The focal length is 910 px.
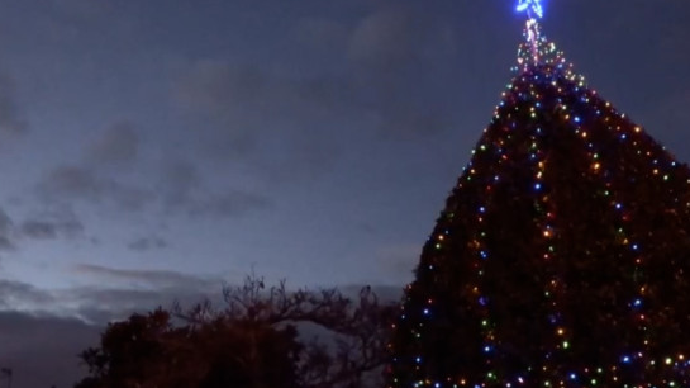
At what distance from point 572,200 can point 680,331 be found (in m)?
1.46

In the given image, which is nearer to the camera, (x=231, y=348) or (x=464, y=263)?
(x=464, y=263)

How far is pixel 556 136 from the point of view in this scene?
8748mm

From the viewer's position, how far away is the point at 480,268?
27.2ft

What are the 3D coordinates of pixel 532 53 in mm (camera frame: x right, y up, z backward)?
(1988, 1486, -9754)

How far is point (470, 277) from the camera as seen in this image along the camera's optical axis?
8.31 meters

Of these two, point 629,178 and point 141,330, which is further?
point 141,330

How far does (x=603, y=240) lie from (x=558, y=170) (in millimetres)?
839

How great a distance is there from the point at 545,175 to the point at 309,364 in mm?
9394

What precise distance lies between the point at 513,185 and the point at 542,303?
4.09 ft

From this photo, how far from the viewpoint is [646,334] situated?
7.54 meters

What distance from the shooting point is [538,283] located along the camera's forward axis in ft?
26.0

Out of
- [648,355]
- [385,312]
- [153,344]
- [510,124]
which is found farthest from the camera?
[153,344]

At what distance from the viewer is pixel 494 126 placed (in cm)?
913

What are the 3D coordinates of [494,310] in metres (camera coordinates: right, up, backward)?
(1.31, -1.02, -8.03)

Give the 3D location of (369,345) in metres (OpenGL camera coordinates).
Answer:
(0.43, -2.73, -16.45)

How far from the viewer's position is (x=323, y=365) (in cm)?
1672

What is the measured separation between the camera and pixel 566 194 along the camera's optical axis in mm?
8298

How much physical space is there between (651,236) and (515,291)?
1.24 meters

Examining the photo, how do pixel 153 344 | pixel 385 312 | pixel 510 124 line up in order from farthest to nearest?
1. pixel 153 344
2. pixel 385 312
3. pixel 510 124

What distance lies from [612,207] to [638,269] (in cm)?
63

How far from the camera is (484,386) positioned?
797 cm

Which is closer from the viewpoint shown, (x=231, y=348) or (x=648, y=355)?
(x=648, y=355)
